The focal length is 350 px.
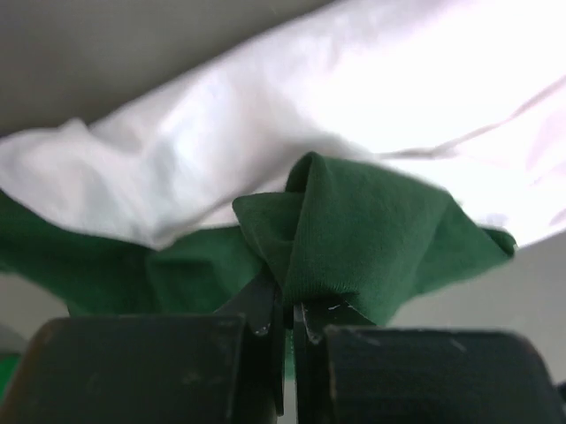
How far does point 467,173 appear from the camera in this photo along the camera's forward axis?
6.31 inches

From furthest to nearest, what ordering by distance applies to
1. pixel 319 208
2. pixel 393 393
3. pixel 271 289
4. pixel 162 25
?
pixel 162 25
pixel 319 208
pixel 271 289
pixel 393 393

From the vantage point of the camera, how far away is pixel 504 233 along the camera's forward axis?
185mm

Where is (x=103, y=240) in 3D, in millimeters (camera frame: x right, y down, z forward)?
(-82, 12, 152)

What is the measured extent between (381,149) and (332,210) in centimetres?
4.5

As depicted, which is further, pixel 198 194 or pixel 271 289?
pixel 198 194

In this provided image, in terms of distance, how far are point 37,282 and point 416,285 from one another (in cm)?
18.0

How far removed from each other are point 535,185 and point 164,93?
0.605 ft

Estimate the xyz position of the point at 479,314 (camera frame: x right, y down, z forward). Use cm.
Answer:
(14.4, 7.6, 25.7)

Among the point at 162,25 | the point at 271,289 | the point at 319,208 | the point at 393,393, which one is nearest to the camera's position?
the point at 393,393

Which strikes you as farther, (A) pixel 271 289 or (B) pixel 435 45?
(B) pixel 435 45

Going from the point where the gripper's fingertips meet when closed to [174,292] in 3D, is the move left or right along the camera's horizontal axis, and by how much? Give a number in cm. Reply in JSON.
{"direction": "left", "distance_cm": 5.2}

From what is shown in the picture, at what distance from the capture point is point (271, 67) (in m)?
0.13

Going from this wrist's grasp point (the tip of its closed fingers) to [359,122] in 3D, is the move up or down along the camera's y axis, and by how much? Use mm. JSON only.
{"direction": "up", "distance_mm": 55}

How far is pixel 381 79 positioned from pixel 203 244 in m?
0.10

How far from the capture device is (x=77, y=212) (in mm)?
140

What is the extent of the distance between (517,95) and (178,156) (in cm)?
14.2

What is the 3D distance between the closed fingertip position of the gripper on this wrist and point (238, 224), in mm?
29

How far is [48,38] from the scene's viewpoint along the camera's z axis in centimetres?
13.8

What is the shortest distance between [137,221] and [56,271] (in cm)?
3.9

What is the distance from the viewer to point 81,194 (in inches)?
5.43

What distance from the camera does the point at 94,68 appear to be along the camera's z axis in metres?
0.14

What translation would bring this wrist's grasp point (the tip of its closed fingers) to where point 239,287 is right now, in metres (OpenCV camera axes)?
(-0.023, 0.014, 0.005)

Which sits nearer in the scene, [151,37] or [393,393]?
[393,393]

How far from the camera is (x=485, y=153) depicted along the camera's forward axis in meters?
0.16

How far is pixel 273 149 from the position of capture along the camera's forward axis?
0.14 metres

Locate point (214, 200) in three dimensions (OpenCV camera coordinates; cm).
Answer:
(-3.2, -0.5, 15.0)
